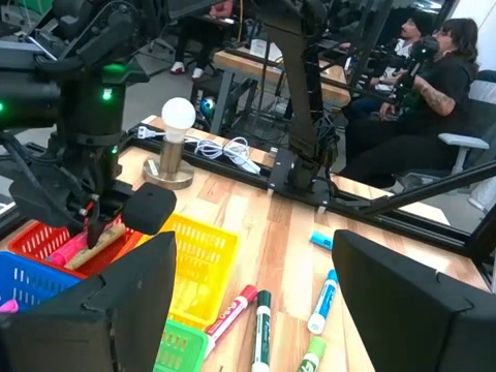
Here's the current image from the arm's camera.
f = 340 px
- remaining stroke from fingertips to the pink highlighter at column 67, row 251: 23.4 cm
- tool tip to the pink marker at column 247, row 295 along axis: 25.7 cm
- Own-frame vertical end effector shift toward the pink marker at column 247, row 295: down
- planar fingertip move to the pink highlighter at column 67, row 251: left 19.2 cm; down 14.0 cm
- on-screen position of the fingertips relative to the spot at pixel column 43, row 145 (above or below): below
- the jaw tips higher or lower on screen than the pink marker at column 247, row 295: higher
